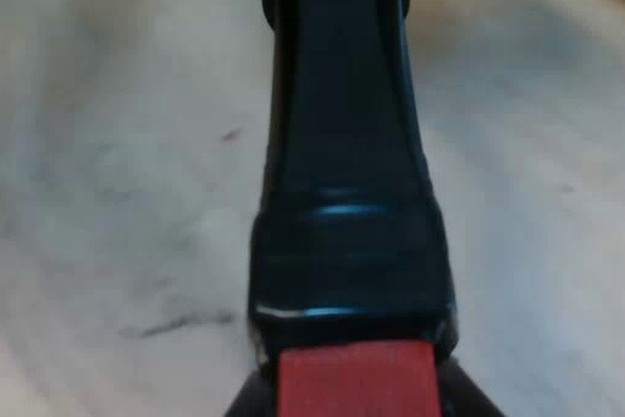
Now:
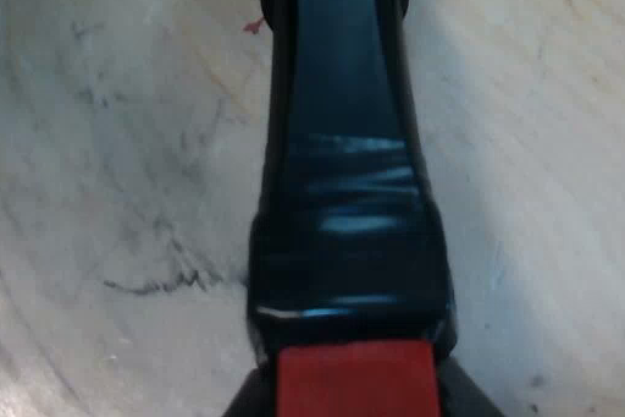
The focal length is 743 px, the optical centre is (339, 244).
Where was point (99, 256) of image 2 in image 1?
[111, 308]
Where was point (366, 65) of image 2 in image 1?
moved
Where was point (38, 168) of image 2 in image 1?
[64, 243]
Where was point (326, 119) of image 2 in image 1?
moved
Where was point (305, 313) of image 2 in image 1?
moved
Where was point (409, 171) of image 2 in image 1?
moved
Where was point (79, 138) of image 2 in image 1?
[97, 220]
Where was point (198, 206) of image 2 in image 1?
[189, 269]
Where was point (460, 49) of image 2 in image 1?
hidden
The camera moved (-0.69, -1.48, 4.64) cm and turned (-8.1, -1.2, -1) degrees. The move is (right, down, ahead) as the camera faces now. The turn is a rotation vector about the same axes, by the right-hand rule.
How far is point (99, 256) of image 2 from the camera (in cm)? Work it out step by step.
Same point in image 1: (111, 308)
Lens distortion: small
Without the rotation = (111, 308) rotated by (8.1, 1.2, 1) degrees = (128, 199)
Shift in y = 199 − 256 = -57 px
Pixels from centre = 199 − 244 = -45 px
Depth = (focal length × move down − pixels from centre × move ahead) / shift = (743 × (-1.48) − (-45) × 4.64) / (-57) = (-1099.64 − (-208.8)) / (-57) = -890.84 / (-57) = 15.6 cm
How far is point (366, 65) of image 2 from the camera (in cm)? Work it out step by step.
Same point in image 1: it moved, so can't triangulate
Depth ≈ 10.9 cm
